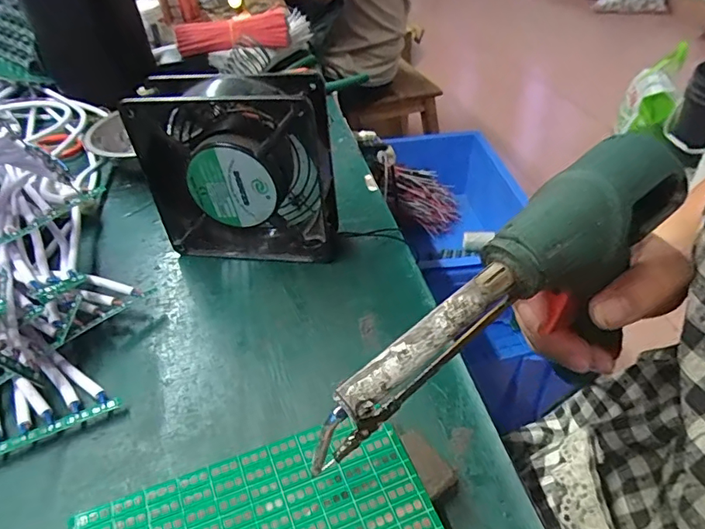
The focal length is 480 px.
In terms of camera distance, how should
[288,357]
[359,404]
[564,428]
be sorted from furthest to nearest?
[564,428], [288,357], [359,404]

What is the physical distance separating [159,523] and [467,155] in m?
1.178

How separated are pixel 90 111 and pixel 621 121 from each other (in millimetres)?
2304

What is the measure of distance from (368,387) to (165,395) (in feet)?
0.469

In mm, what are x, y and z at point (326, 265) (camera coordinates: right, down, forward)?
(-18, 1, 335)

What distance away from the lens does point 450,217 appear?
1.201 meters

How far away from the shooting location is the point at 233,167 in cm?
29.3

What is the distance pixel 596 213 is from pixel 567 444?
0.169 metres

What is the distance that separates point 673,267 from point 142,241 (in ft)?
1.122

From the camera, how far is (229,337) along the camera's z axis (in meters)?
0.288

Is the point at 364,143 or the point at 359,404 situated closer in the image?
the point at 359,404

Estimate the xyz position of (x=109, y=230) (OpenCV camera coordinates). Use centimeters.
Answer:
(-20.0, -2.8, 38.4)

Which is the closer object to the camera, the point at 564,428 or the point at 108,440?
the point at 108,440

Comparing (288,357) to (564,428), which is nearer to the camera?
(288,357)

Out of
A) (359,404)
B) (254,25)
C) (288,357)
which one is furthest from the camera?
(254,25)

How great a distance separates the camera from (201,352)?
280 millimetres

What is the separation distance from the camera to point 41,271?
30.4 centimetres

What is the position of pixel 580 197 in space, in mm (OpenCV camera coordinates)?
(89, -26, 195)

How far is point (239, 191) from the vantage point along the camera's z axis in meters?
0.304

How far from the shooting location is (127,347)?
287 millimetres

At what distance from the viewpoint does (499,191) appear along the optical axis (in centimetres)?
125.4

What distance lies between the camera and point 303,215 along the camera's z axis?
0.362m

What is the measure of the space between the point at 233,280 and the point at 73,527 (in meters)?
0.181
